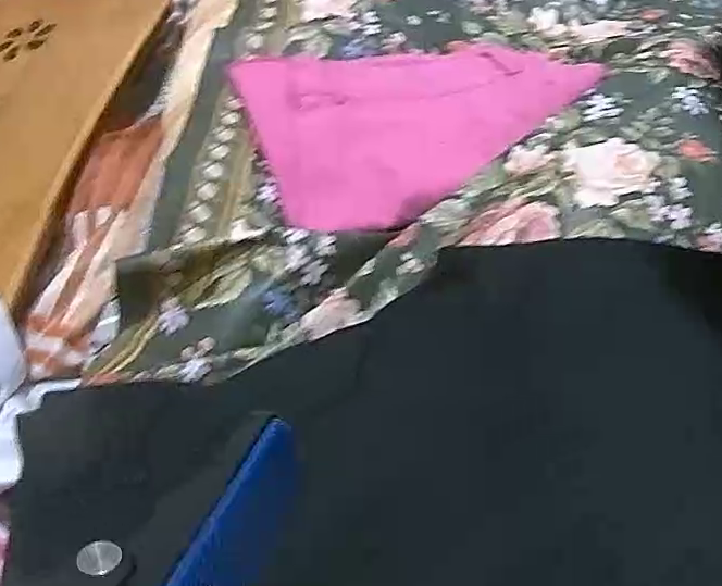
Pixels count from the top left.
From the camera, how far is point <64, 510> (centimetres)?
about 26.7 centimetres
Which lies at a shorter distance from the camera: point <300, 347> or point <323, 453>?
point <323, 453>
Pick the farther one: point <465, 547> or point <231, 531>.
point <465, 547>
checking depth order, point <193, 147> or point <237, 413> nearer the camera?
point <237, 413>
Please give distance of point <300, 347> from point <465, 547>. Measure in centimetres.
about 13.4 centimetres
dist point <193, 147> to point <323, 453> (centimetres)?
about 27.6 centimetres
